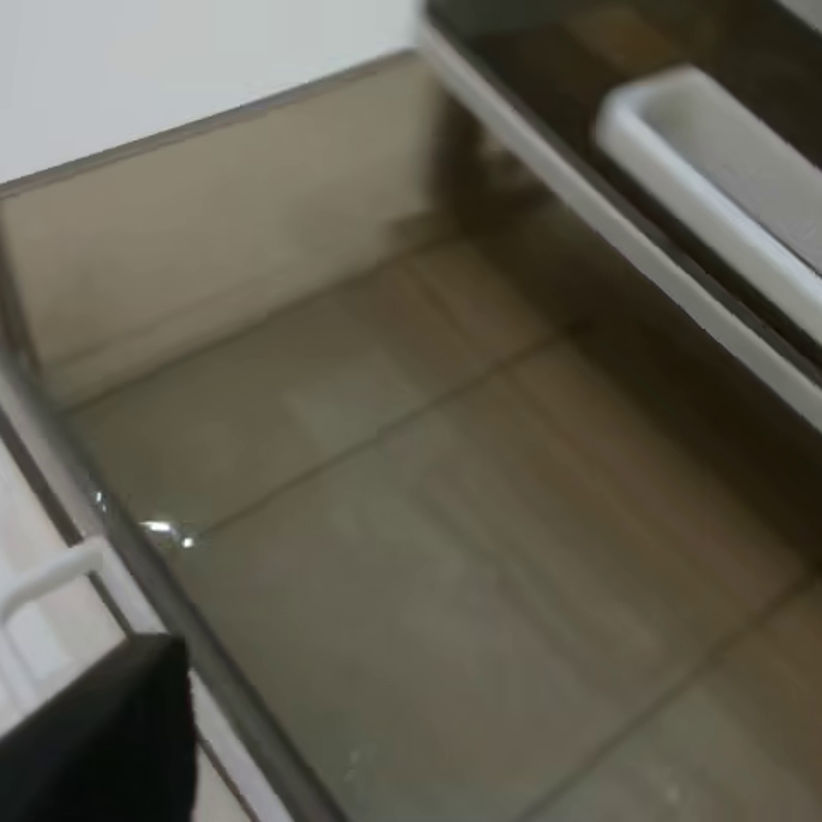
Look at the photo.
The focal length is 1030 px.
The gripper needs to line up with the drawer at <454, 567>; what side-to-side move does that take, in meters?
left by 0.014 m

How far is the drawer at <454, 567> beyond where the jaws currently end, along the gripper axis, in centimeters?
20.9 cm

